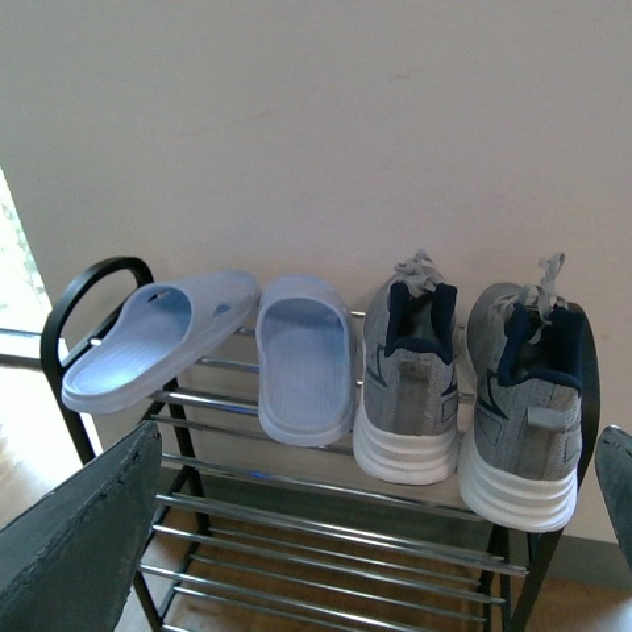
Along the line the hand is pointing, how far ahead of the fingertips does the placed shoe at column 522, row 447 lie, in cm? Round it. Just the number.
18
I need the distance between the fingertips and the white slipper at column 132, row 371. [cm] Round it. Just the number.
39
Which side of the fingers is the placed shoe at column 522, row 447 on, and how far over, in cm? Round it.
11 to the right
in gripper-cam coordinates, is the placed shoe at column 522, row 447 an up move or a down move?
down
